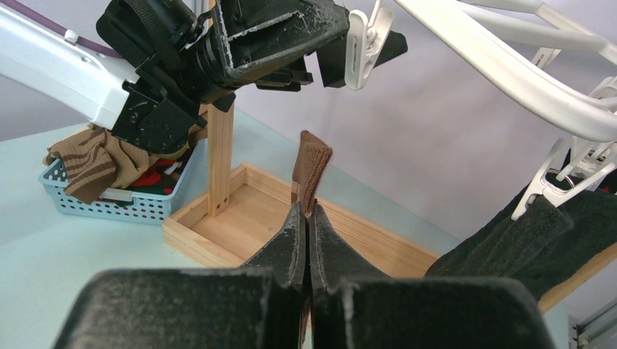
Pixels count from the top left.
Say the depth of the black sock at 524,233. Give it in cm. 17.2 centimetres
From this vantage point, how far off is pixel 533,117? Give it in cm. 55.2 centimetres
What's the depth to the brown sock at 311,163? Give it in cm. 12.9 centimetres
Work out whether pixel 185,72 or pixel 357,176 is the more distant one. Pixel 357,176
At what distance from the camera does pixel 278,98 appear? Give it in cm. 88.7 centimetres
